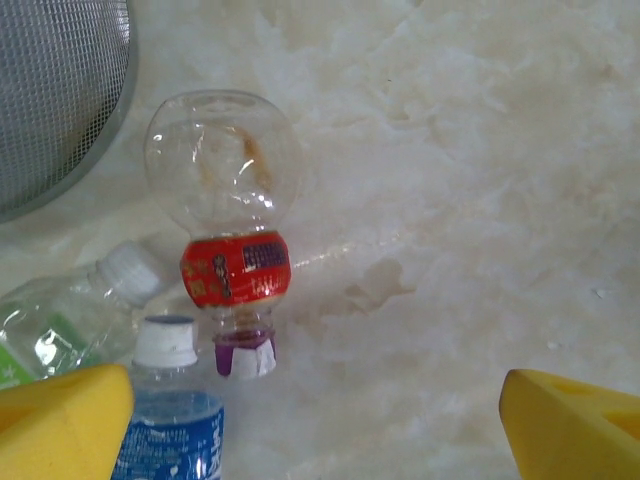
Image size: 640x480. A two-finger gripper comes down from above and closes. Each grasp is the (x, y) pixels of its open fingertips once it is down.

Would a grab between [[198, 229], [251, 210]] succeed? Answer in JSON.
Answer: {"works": false, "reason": "too_narrow"}

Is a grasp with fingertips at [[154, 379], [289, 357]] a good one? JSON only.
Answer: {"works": false, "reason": "off_balance"}

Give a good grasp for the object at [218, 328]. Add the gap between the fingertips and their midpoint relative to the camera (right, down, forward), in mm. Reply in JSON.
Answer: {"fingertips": [[151, 236], [299, 215]], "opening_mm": 79, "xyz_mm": [-46, -10, 213]}

